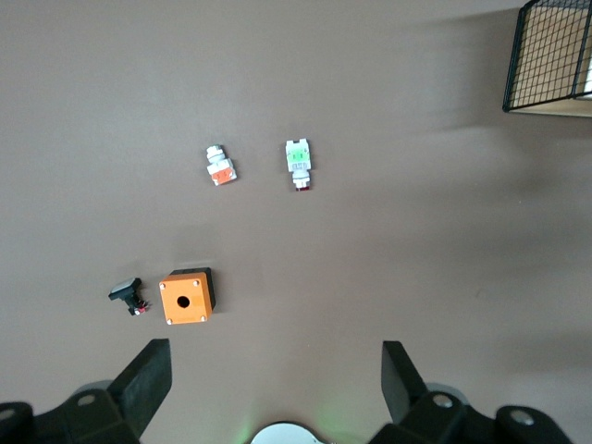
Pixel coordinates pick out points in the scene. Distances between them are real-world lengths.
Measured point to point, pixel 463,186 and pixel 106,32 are 647 mm apart.
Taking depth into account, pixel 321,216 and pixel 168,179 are 274 mm apart.
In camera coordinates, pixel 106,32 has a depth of 577 mm.
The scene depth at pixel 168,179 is 624 mm.
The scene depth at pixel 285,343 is 685 mm.
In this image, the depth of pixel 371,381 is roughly 698 mm.
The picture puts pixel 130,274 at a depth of 662 mm.
